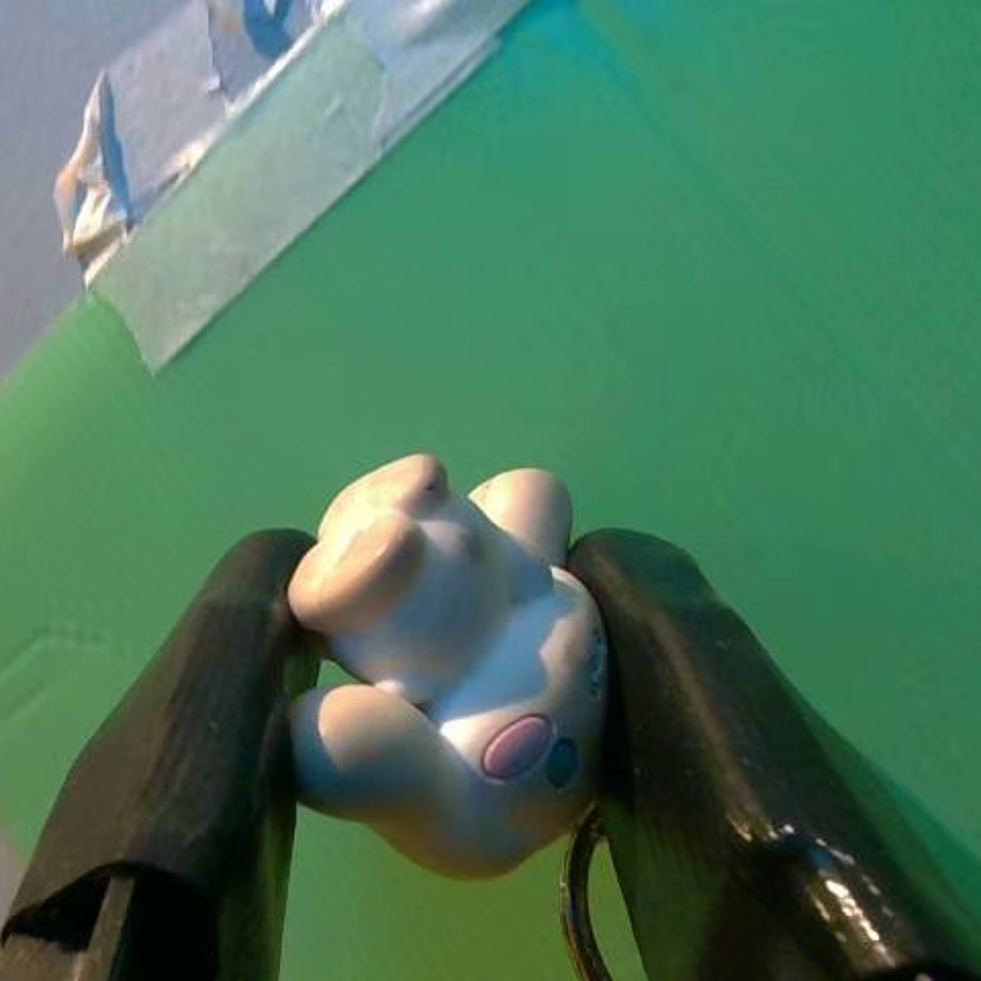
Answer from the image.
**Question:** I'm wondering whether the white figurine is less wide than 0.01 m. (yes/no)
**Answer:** no

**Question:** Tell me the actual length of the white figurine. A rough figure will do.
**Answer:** It comes to about 0.04 m.

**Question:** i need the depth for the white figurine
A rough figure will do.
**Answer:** Roughly 0.08 m.

